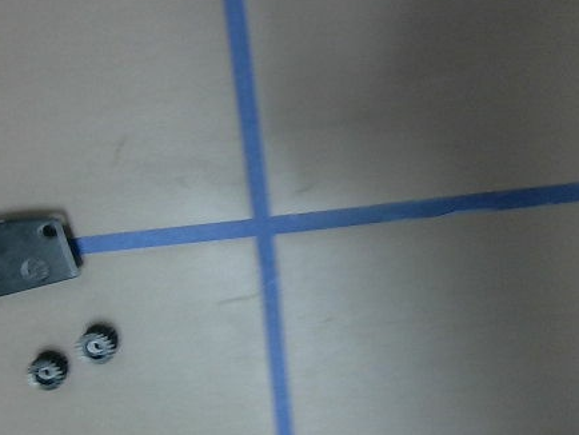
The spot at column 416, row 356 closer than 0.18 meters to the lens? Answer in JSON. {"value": false}
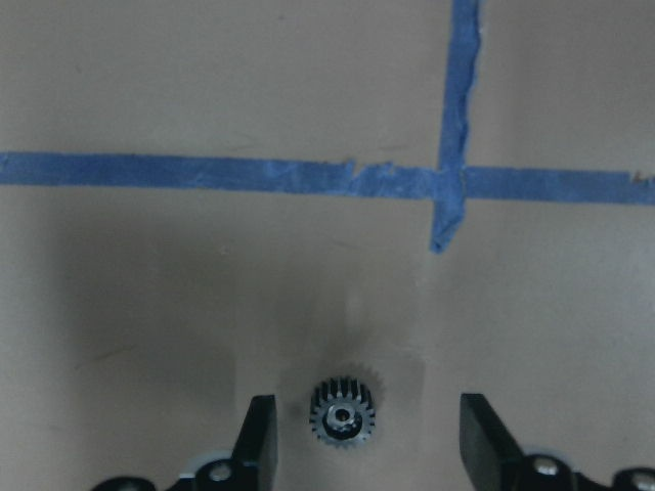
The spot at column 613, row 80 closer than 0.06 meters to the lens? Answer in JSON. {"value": false}
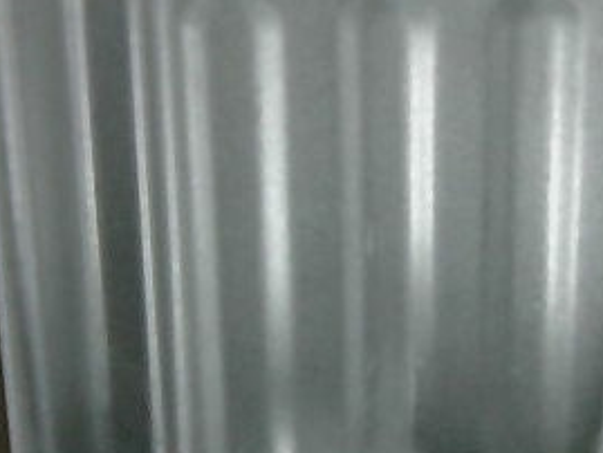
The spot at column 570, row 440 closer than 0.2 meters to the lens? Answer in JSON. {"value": true}
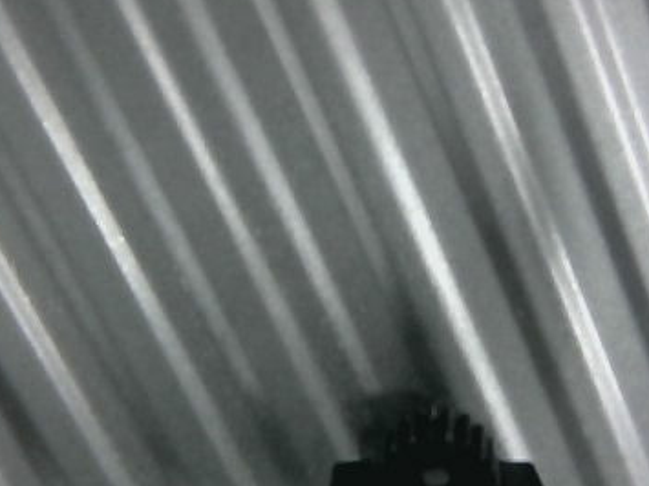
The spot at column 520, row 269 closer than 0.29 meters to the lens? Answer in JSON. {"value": true}
